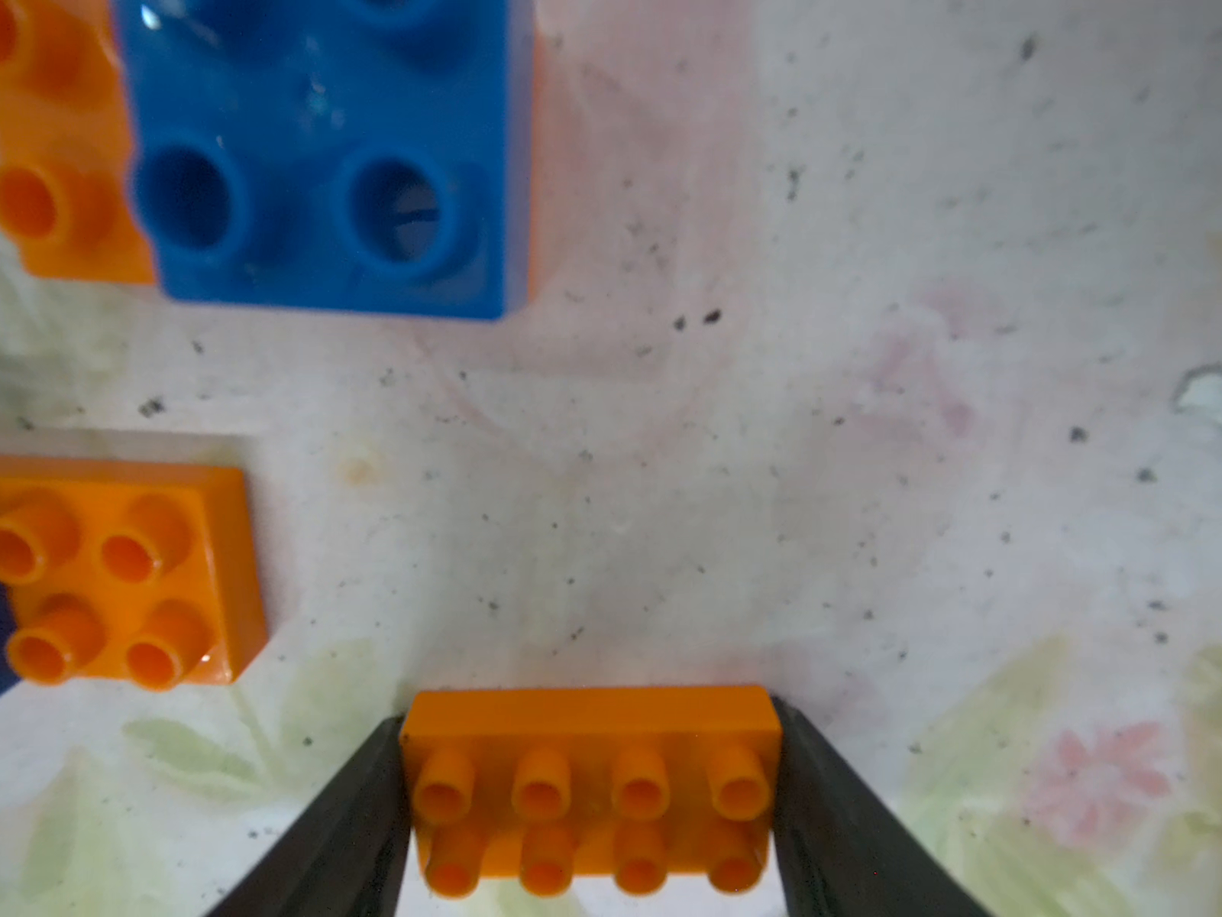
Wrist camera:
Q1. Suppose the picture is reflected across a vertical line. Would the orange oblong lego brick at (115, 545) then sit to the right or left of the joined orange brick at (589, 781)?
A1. Right

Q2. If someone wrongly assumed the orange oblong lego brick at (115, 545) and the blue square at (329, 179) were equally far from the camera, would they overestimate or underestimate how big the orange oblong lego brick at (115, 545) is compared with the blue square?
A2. Underestimate

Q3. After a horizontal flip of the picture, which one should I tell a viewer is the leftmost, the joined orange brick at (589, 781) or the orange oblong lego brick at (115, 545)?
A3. The joined orange brick

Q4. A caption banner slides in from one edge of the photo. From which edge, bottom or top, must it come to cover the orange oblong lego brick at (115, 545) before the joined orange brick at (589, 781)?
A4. Top

